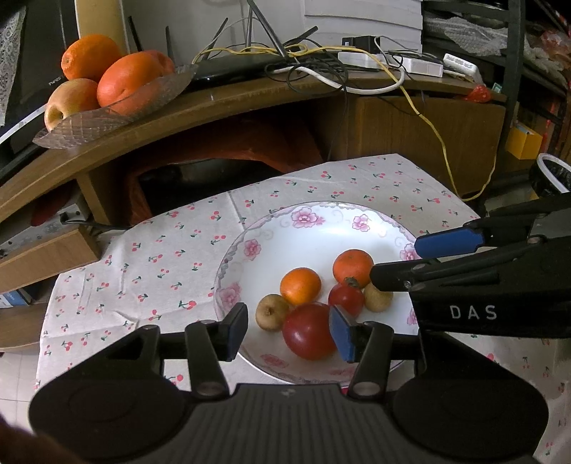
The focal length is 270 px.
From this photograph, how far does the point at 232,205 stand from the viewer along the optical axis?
33.8 cm

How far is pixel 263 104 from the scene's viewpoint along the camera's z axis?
297 mm

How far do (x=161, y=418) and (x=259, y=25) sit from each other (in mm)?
723

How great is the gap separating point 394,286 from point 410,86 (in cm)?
37.7

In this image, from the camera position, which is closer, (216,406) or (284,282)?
(216,406)

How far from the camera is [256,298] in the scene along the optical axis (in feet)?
0.75

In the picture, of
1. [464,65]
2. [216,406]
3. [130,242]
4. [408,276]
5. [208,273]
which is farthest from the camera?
[464,65]

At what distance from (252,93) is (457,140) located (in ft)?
1.38

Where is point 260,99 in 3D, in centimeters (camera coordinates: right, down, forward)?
(-3.3, -18.1, 28.9)

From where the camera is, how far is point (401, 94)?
0.35 metres

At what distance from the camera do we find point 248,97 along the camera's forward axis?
281mm

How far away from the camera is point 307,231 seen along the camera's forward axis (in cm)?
27.3

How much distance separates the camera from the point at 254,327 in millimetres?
206

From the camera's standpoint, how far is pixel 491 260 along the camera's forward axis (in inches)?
3.27

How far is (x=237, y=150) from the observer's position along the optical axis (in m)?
0.37

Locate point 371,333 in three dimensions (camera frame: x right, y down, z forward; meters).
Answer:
(0.032, 0.033, 0.094)

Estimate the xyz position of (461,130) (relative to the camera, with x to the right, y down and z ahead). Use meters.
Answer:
(0.358, -0.239, 0.419)

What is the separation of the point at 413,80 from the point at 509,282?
0.43m

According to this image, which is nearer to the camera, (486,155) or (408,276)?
(408,276)

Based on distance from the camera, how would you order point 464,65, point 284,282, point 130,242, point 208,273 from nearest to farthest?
point 284,282 → point 208,273 → point 130,242 → point 464,65

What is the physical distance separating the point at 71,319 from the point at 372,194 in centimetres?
41.0

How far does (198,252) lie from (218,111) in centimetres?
16.8

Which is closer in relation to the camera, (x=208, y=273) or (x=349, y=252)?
(x=349, y=252)
